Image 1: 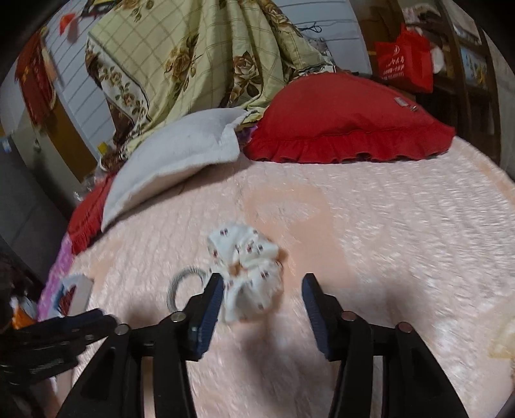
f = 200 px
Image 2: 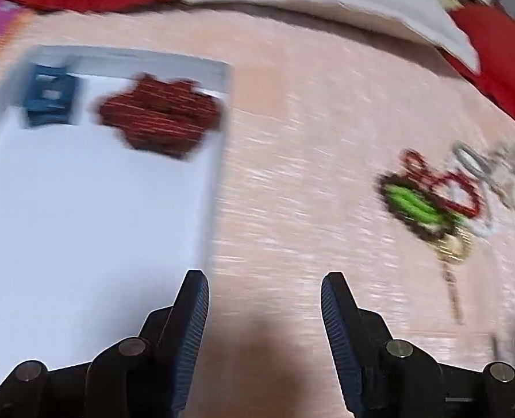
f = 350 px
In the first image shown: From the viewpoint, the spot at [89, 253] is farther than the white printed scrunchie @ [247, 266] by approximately 235 mm.
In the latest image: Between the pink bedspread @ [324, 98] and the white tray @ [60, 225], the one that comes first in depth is the white tray.
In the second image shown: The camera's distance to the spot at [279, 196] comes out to 276 mm.
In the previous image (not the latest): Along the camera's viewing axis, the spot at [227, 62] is 580 mm out.
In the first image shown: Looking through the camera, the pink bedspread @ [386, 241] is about 158 mm away.
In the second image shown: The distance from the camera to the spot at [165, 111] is 262 mm.
